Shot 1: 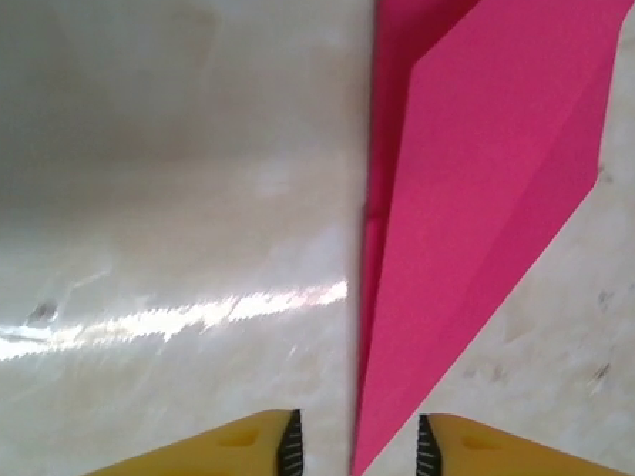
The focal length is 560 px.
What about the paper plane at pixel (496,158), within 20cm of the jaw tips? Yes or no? yes
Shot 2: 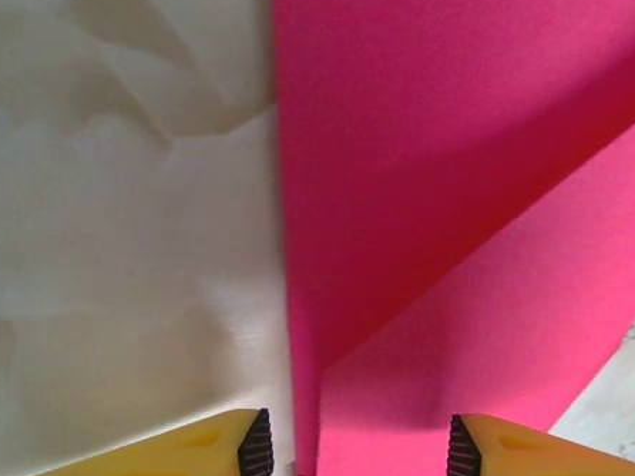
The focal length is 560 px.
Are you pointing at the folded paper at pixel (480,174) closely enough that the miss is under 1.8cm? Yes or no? no
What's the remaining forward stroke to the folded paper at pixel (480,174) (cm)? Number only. 2.5
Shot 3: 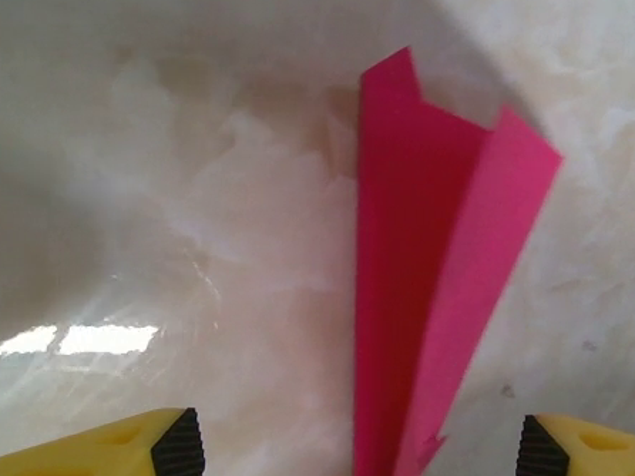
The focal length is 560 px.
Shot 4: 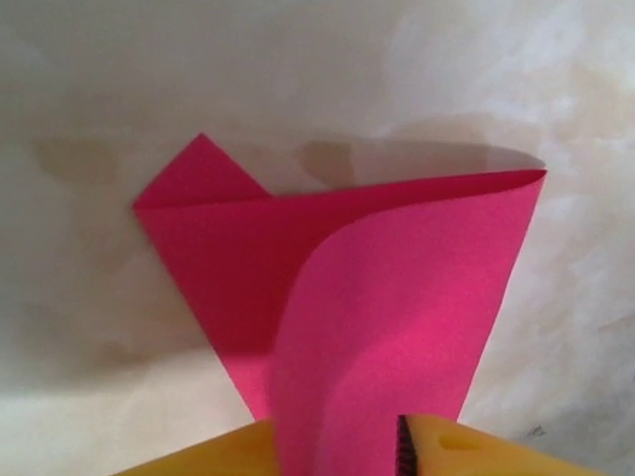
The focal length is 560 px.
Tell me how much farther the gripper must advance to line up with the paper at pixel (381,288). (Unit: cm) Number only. 1.9
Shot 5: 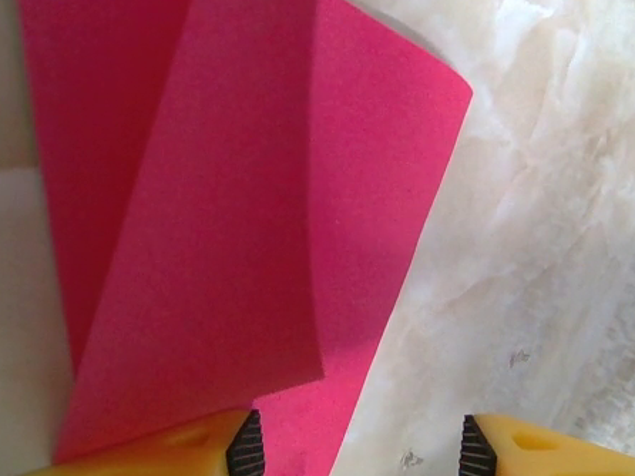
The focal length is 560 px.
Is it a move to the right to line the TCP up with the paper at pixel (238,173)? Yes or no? no
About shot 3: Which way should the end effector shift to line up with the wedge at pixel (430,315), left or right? right
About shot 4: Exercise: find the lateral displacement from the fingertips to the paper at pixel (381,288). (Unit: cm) right 0.4
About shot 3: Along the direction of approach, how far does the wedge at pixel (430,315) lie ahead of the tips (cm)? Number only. 6.7
